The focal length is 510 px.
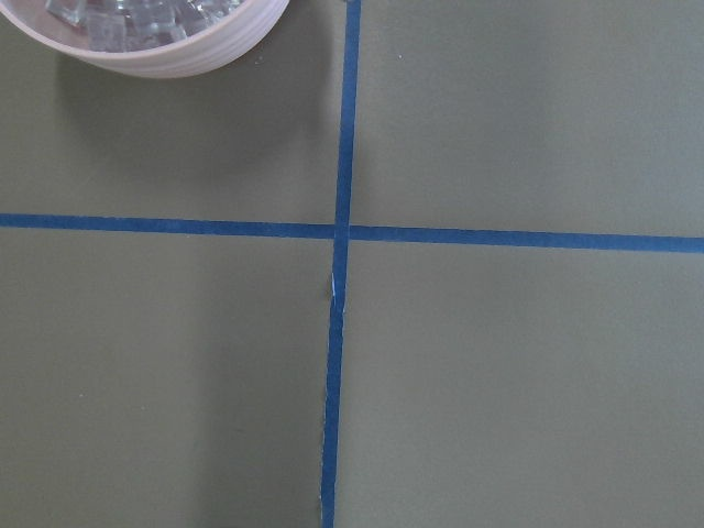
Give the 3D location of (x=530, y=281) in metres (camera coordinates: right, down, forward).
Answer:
(0.118, 0.013, 0.340)

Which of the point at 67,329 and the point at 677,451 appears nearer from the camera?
the point at 677,451

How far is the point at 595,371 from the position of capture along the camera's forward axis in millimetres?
333

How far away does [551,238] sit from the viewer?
341mm

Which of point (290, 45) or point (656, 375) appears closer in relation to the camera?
point (656, 375)

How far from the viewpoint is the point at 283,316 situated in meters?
0.35

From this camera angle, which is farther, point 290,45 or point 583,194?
point 290,45

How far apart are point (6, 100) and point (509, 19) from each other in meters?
0.37

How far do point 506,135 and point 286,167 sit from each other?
15.3cm

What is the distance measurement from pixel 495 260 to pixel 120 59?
0.26 metres

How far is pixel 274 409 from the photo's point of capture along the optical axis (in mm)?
348

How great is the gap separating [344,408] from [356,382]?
2.0cm

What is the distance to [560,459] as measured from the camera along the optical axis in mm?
331

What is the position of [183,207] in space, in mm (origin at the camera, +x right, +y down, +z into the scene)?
(-121, -39, 362)

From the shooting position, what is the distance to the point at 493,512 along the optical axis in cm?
33.2

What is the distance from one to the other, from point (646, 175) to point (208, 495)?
36.6 cm

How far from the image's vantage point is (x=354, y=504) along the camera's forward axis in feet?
1.11

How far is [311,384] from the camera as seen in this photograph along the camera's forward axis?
34.7 centimetres

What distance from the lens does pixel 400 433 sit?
340mm

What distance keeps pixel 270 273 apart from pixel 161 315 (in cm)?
8.3

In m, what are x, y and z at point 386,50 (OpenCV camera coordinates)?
(0.023, -0.150, 0.358)
